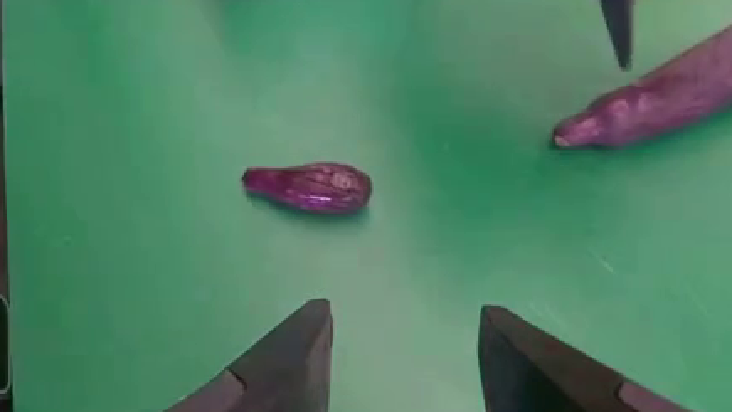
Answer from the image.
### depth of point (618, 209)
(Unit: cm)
26.7 centimetres

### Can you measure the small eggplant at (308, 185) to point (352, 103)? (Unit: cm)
6.5 centimetres

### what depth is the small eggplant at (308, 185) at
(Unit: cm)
25.0 centimetres

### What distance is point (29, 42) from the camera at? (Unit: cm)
30.4 centimetres

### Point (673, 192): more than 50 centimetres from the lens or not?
no

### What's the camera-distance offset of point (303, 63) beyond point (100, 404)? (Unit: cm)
9.3 centimetres

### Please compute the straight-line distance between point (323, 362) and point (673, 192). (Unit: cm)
24.7 centimetres

